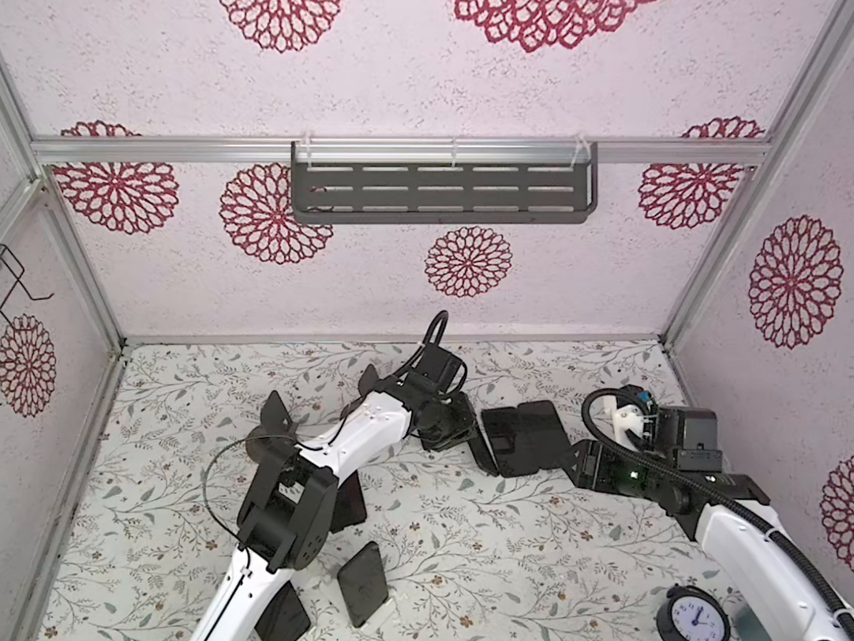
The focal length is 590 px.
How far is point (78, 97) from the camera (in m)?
0.90
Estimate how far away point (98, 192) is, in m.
1.02
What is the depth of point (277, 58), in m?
0.85
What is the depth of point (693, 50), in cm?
85.4
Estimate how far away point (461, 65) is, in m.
0.86
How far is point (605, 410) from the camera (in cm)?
80.1
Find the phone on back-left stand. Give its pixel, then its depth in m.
(533, 429), 1.118 m
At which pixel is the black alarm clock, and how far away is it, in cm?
(689, 620), 84.0 cm
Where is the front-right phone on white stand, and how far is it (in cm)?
(364, 586), 92.4 cm
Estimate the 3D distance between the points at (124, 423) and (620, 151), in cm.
98.4
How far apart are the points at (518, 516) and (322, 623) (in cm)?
36.3
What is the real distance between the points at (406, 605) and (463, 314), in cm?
63.1
